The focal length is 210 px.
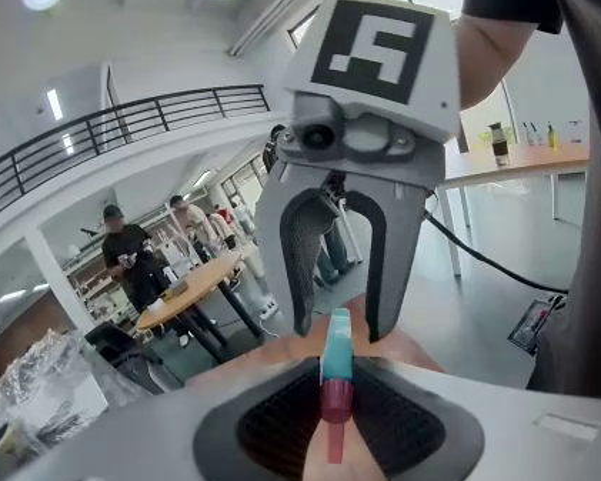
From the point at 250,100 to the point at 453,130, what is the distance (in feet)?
17.452

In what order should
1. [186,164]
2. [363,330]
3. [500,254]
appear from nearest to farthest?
1. [363,330]
2. [500,254]
3. [186,164]

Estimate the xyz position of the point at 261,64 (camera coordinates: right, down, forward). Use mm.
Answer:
(-989, -3966, 4191)

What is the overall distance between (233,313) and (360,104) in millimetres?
2790

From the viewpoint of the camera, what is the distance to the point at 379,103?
0.291 feet

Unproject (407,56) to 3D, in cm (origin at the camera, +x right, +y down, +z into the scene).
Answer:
(4.7, -9.0, 7.8)

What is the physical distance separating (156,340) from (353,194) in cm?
383.7

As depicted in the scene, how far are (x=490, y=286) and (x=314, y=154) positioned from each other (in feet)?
5.131

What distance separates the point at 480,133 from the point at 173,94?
5.419 metres

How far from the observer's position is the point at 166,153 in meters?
3.143

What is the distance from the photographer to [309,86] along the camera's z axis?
10.0 cm

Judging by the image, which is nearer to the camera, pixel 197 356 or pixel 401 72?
pixel 401 72

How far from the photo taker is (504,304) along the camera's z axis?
87.5cm

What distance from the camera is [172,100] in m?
3.337

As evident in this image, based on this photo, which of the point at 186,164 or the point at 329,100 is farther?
the point at 186,164

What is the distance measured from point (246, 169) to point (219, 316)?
372.3 cm

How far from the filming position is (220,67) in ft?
12.641

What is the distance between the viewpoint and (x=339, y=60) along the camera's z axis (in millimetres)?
91

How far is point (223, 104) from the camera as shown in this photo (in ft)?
12.910

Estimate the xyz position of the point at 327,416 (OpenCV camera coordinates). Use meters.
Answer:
(0.010, 0.085, 0.086)

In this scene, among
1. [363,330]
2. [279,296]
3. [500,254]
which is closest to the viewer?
[279,296]

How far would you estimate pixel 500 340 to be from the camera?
732 millimetres

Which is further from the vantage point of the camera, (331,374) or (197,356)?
(197,356)
